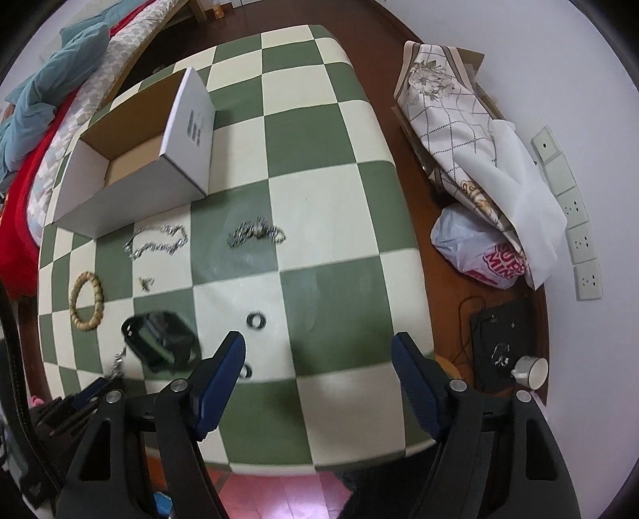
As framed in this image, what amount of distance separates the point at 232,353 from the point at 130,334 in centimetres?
16.0

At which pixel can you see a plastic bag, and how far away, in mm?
(479, 252), 482 mm

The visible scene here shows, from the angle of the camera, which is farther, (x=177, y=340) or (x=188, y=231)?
(x=188, y=231)

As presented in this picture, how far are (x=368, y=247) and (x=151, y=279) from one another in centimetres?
19.5

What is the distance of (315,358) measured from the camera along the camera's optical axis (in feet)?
0.566

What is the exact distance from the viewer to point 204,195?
19.5 centimetres

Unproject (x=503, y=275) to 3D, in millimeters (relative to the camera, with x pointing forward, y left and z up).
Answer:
(450, -426, -10)

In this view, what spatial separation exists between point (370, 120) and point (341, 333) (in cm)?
19.5

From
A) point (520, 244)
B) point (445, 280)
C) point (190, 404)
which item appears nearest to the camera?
point (190, 404)

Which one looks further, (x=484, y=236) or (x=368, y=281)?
(x=484, y=236)

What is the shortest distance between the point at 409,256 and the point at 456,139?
46.4cm

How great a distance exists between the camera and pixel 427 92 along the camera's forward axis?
44.3cm

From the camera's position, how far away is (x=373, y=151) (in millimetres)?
195

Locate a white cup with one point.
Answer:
(528, 369)

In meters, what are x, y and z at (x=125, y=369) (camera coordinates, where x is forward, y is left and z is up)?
(0.181, 0.198, -0.101)

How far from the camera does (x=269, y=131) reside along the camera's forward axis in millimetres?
206

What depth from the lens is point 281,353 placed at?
0.573 feet

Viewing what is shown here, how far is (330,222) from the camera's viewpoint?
18.7cm

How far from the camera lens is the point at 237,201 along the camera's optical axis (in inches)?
7.72
